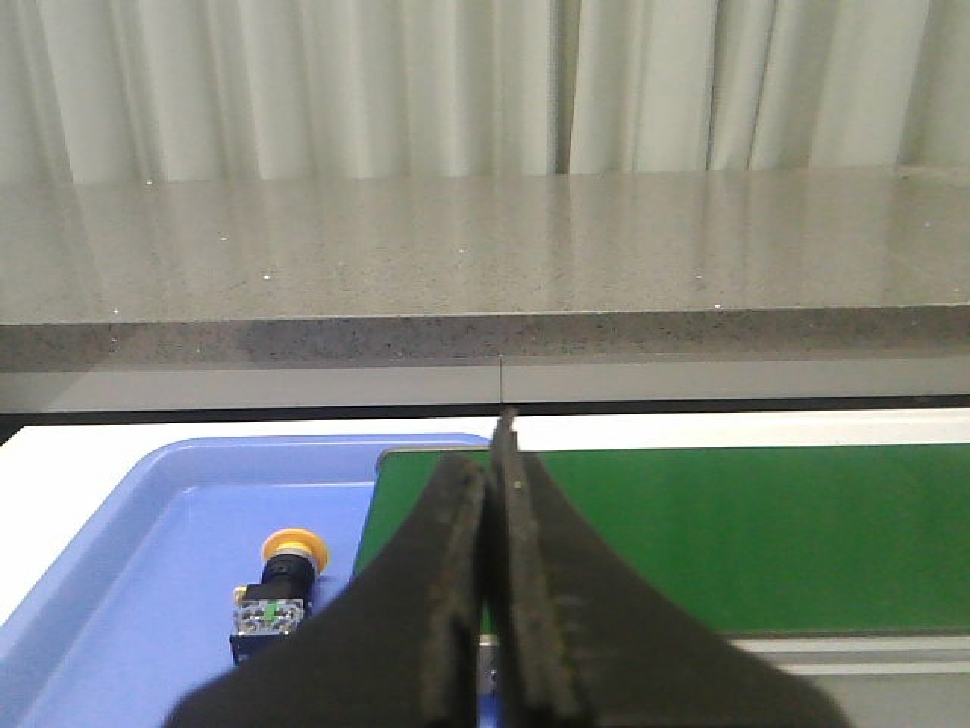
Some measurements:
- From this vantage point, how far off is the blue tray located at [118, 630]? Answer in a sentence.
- The camera is 41.3 cm from the blue tray located at [118, 630].
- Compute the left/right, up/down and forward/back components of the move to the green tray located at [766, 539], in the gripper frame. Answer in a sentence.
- The TCP reaches the green tray located at [766, 539] after a tool-frame translation of 14.1 cm right, 15.2 cm down and 21.1 cm forward.
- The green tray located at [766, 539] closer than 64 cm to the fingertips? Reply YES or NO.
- YES.
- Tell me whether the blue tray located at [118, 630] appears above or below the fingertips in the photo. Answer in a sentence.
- The blue tray located at [118, 630] appears below the fingertips in the photo.
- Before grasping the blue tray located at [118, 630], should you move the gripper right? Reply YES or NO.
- NO.
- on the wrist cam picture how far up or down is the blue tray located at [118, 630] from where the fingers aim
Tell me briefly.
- About 22.5 cm down.
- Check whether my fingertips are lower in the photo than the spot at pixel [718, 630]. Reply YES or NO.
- NO.
